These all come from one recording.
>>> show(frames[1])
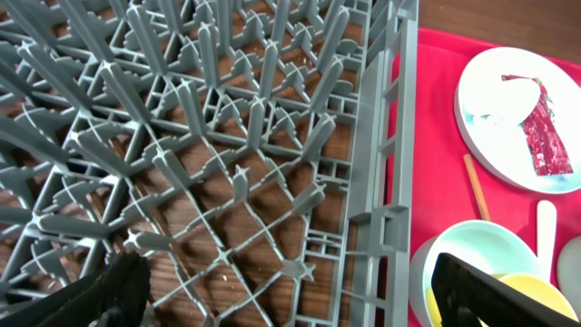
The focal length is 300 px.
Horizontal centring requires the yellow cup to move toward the left.
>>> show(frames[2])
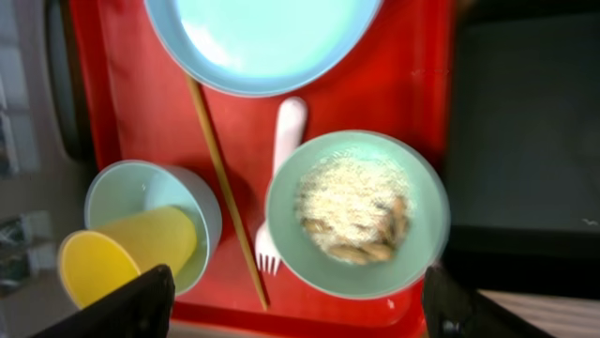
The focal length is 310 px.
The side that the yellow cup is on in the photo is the left.
